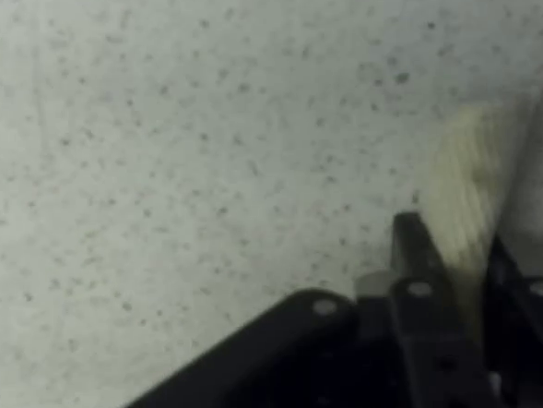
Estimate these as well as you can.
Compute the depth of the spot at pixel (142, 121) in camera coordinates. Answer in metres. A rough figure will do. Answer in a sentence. In this image, the depth of the spot at pixel (142, 121) is roughly 0.17 m.
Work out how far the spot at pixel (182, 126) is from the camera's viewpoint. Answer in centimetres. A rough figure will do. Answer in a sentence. From the lens, the spot at pixel (182, 126) is about 17 cm away.
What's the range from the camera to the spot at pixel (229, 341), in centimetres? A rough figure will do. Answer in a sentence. The spot at pixel (229, 341) has a depth from the camera of 11 cm.
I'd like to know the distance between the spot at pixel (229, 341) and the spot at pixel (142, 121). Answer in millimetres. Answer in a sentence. The direct distance between the spot at pixel (229, 341) and the spot at pixel (142, 121) works out to 72 mm.
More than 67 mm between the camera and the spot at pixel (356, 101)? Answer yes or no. yes
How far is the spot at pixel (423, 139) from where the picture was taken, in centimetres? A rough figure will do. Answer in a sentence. In this image, the depth of the spot at pixel (423, 139) is roughly 16 cm.
